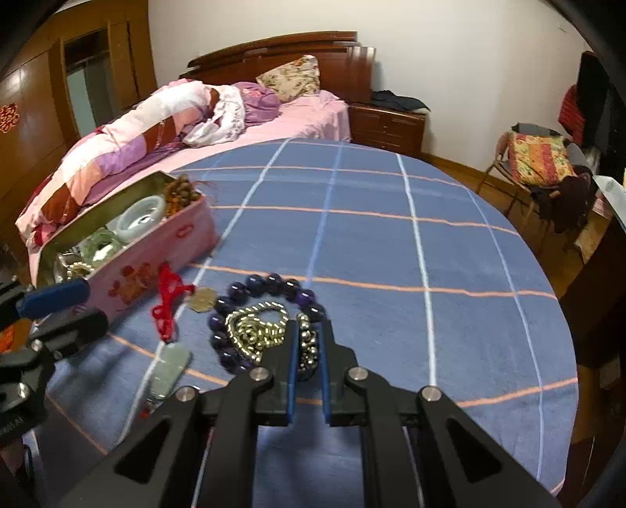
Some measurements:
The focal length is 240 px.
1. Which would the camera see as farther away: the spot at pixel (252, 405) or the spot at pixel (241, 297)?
The spot at pixel (241, 297).
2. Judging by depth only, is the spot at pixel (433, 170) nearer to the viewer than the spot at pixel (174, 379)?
No.
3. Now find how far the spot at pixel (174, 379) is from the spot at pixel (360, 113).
1712 mm.
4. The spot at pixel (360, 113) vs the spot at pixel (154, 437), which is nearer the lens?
The spot at pixel (154, 437).
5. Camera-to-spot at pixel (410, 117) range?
1211 mm.
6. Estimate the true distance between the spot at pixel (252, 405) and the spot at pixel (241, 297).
111 mm.
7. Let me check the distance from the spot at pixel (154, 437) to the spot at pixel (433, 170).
379 mm.
